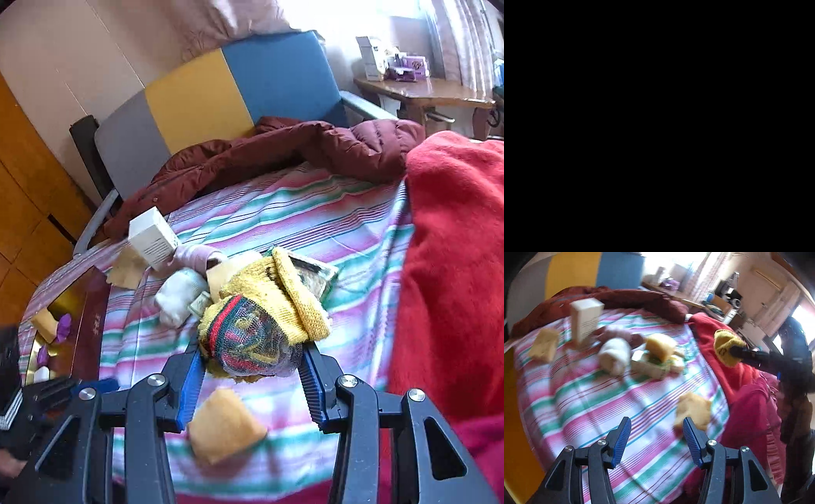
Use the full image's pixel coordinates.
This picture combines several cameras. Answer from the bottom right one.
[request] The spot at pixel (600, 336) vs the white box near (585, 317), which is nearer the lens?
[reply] the white box near (585, 317)
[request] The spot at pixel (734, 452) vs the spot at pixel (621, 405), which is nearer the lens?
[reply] the spot at pixel (734, 452)
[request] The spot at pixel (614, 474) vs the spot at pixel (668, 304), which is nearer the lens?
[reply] the spot at pixel (614, 474)
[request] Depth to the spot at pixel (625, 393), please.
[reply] approx. 0.195 meters
